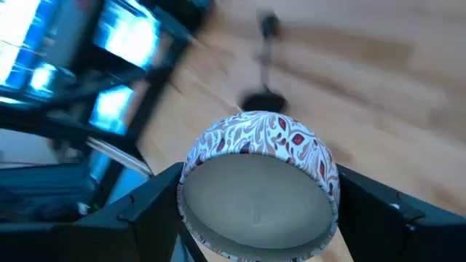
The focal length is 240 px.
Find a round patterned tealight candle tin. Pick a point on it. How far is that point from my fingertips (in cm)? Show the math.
Where the fingertips would meet: at (260, 172), depth ~ 10.9 cm
Round patterned tealight candle tin: at (259, 189), depth ~ 9.8 cm
Forward = object depth - fingertip depth = 9.8 - 10.9 = -1.1 cm
Right of the fingertips ~ -0.2 cm
Down from the fingertips ~ 0.5 cm
Distance = sqrt(forward**2 + right**2 + down**2) = sqrt((-1.1)**2 + (-0.2)**2 + 0.5**2) = 1.2 cm
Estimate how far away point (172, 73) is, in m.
0.605
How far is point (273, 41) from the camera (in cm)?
40.9
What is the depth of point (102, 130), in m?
0.568
